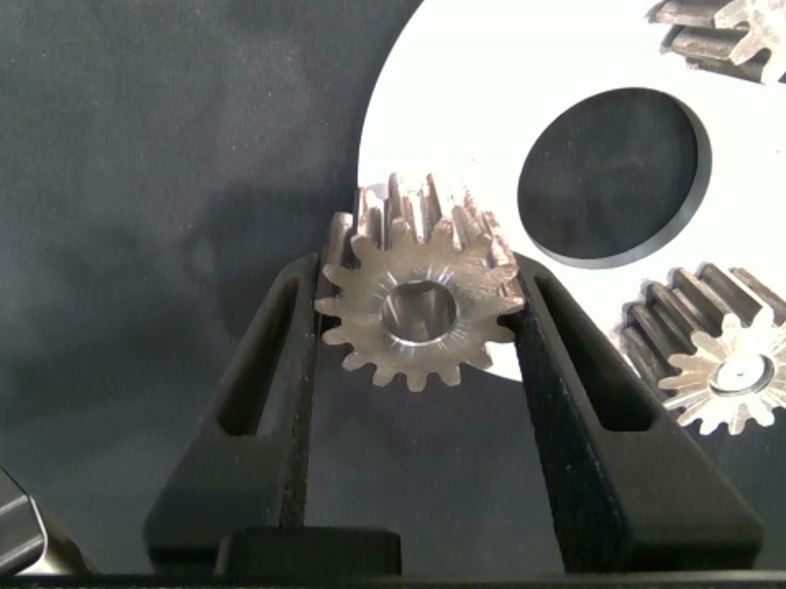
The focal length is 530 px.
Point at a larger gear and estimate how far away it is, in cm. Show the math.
Location: (417, 260)
Edges: (327, 263), (521, 307)
Size in pixels = sqrt((521 - 327)**2 + (307 - 263)**2) = 199 px
True size ~ 3.8 cm
Distance = focal length * true size / size in pixels = 530 * 3.8 / 199 = 10.1 cm
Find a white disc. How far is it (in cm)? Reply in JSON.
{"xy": [498, 63], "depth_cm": 13.2}
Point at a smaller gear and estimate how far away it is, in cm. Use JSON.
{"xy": [724, 347], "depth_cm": 13.5}
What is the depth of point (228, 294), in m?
0.177
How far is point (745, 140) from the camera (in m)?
0.137
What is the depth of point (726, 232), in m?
0.150
